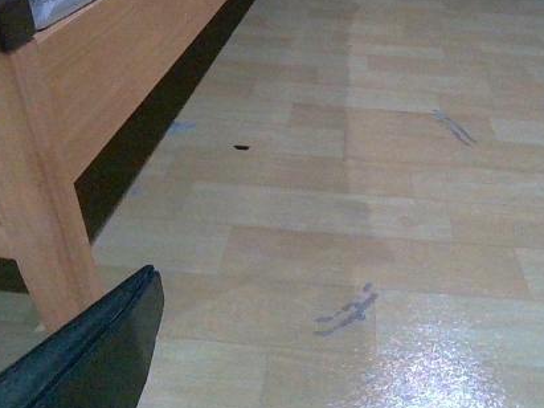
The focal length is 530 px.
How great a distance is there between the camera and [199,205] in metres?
1.004

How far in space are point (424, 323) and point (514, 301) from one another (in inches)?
6.40

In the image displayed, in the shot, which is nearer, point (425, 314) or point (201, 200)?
point (425, 314)

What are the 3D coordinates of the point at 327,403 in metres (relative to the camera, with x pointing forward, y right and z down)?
(0.661, 0.070, 0.249)

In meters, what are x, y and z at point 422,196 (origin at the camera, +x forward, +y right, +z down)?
(1.046, 0.305, -0.015)

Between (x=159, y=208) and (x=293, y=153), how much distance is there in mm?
338

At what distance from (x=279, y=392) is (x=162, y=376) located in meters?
0.152

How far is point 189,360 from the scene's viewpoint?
0.715m

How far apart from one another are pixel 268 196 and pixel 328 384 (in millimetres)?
438

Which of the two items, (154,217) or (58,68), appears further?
(154,217)

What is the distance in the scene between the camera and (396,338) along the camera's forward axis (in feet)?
2.446

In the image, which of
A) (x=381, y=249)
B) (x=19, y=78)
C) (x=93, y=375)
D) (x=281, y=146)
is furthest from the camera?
(x=281, y=146)

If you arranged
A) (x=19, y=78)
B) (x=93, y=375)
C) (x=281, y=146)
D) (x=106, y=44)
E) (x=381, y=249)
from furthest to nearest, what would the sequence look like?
(x=281, y=146) → (x=381, y=249) → (x=106, y=44) → (x=19, y=78) → (x=93, y=375)

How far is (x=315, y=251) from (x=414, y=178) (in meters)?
0.339

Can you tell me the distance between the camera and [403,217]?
38.88 inches

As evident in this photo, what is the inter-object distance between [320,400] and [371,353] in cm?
10.4

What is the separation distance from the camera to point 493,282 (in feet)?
2.746

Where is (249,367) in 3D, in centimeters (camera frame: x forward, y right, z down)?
(70.6, -2.8, 21.5)

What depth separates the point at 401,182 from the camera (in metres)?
1.093

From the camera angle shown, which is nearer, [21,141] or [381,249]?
[21,141]

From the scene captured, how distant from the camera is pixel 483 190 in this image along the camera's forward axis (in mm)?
1073

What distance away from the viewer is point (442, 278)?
0.846 m

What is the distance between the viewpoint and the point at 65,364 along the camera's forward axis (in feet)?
0.253
